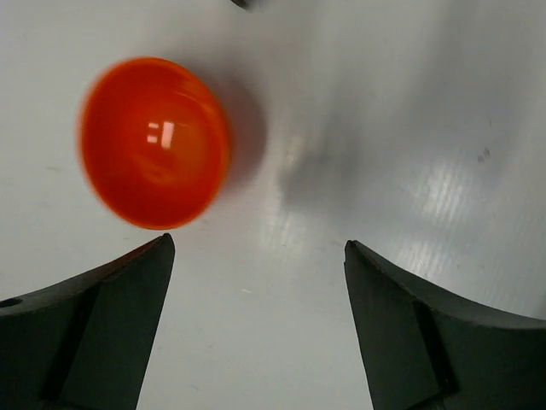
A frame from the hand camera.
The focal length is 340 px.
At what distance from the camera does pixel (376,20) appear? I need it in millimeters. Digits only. 220
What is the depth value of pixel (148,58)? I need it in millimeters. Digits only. 205
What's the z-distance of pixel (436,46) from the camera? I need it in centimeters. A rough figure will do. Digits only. 21
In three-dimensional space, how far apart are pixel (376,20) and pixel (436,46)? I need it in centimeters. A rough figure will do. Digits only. 4
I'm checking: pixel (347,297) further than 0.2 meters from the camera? Yes
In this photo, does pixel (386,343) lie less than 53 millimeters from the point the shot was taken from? No
